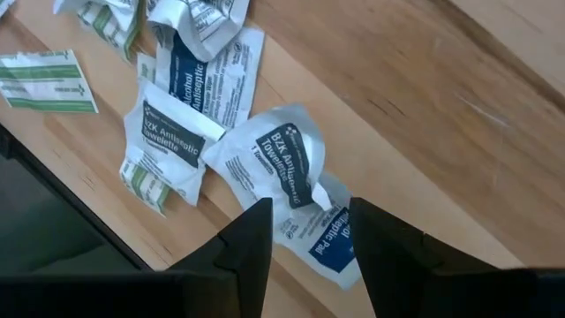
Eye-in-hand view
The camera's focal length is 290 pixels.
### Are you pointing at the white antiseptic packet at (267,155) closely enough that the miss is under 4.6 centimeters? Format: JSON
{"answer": true}

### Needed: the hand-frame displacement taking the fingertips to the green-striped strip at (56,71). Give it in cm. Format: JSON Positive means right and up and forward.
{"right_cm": -14.4, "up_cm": 4.6, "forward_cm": 7.4}

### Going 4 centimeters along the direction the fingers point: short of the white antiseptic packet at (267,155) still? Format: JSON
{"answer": false}

